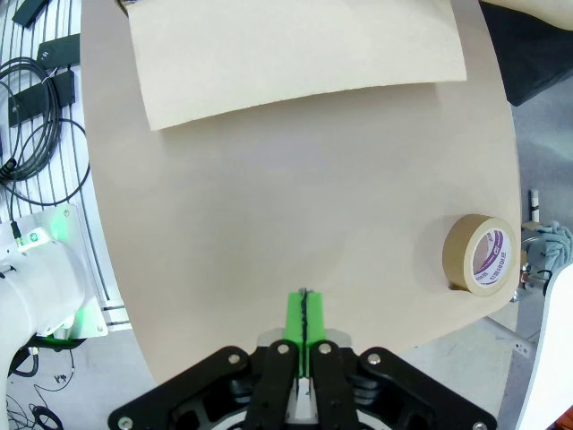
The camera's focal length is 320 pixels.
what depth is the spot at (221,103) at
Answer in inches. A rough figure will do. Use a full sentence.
Along the camera's viewing axis, the spot at (221,103) is 10 inches out.
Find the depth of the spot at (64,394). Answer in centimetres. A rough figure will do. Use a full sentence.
The spot at (64,394) lies at roughly 125 centimetres from the camera.
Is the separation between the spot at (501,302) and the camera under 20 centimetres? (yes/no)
no
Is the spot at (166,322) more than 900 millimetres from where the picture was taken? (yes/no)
no
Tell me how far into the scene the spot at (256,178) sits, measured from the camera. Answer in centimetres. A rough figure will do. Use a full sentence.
From where the picture was taken, the spot at (256,178) is about 36 centimetres away.
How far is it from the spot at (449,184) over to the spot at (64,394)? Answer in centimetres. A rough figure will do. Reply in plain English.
Straight-line distance, the spot at (449,184) to the spot at (64,394): 193 centimetres.
